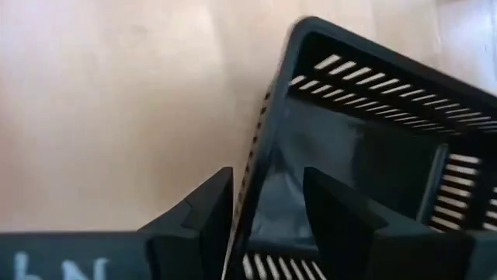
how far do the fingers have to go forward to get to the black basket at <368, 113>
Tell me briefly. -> 0.052 m along the approach axis.
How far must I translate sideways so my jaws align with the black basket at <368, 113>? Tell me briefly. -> Probably 0.063 m right.
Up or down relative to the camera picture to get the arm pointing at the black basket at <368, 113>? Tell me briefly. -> The answer is up.
